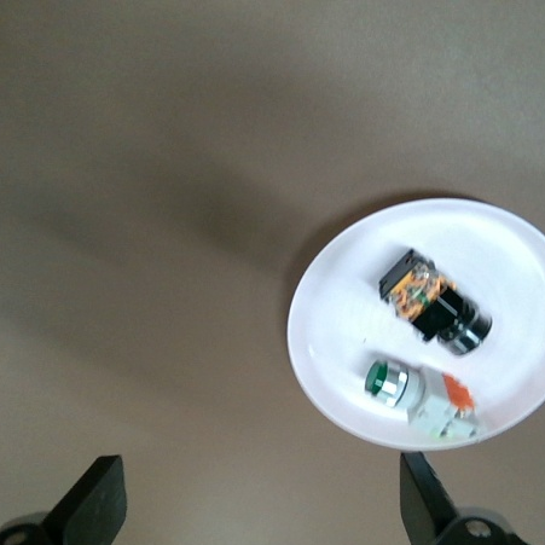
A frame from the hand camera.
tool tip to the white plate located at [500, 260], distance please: about 201mm
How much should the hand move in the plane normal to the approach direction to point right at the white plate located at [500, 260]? right: 140mm / up: 64mm
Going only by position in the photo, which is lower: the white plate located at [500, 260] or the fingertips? the fingertips
